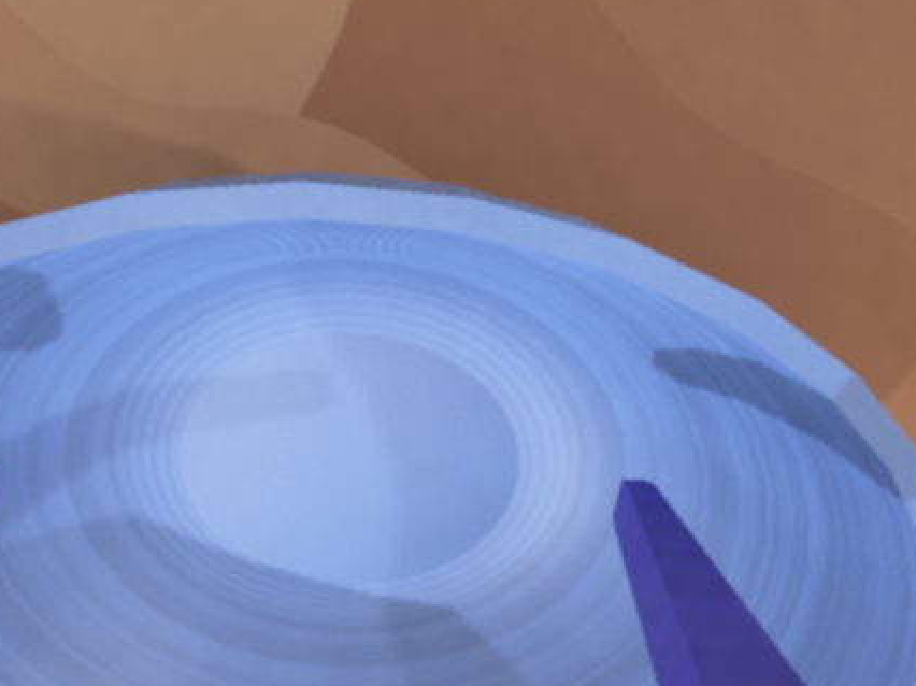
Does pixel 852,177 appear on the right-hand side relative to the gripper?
yes
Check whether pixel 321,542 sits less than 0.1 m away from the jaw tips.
yes
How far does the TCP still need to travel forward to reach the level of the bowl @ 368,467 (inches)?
1.2 in
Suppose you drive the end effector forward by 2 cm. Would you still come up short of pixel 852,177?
yes
